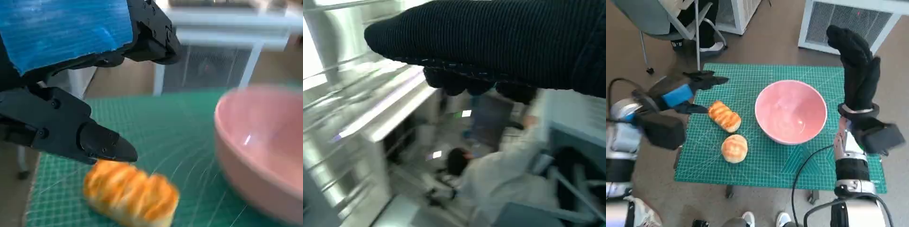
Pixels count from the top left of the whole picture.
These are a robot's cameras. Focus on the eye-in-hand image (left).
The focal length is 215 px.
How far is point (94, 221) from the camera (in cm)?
23.7
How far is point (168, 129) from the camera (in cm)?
37.1
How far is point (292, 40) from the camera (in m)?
2.741
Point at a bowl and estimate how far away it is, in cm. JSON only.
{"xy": [269, 154], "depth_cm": 31.3}
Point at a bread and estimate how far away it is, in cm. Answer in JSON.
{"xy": [130, 196], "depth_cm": 21.1}
